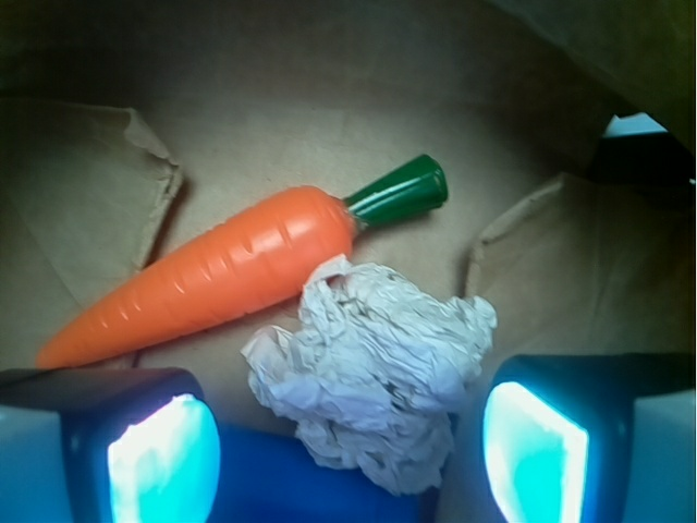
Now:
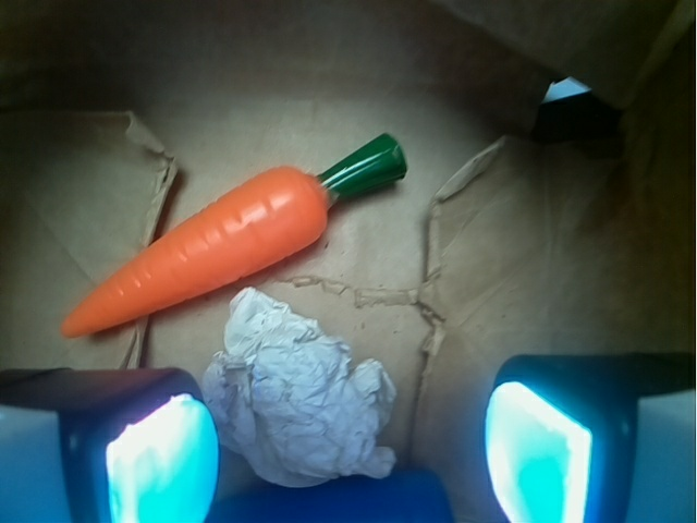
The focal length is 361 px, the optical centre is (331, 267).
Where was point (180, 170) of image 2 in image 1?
[186, 179]
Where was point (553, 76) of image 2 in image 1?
[621, 110]
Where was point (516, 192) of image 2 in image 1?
[565, 235]
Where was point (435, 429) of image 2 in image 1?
[450, 496]
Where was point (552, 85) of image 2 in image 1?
[616, 119]
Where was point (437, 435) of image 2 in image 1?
[452, 502]
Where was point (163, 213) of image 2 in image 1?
[163, 227]
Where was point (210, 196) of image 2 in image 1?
[218, 212]
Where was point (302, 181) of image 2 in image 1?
[326, 205]
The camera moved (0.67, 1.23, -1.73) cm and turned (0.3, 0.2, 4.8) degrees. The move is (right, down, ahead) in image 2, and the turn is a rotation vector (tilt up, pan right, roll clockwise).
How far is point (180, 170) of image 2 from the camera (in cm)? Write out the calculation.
Same point in image 1: (186, 179)
Lens distortion: small
Without the rotation = (186, 179) rotated by (-0.3, -0.2, -4.8) degrees = (178, 193)
Disparity in y = 193 - 170 = 23 px
Pixels from centre = 193 - 267 = -74 px
Depth = (focal length * move down - pixels from centre * move ahead) / disparity = (361 * 1.23 - (-74) * (-1.73)) / 23 = (444.03 - 128.02) / 23 = 316.01 / 23 = 13.7 cm
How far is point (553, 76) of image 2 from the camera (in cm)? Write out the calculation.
Same point in image 1: (621, 110)
Lens distortion: too large to triangulate
Depth by eye ≈ 12.8 cm
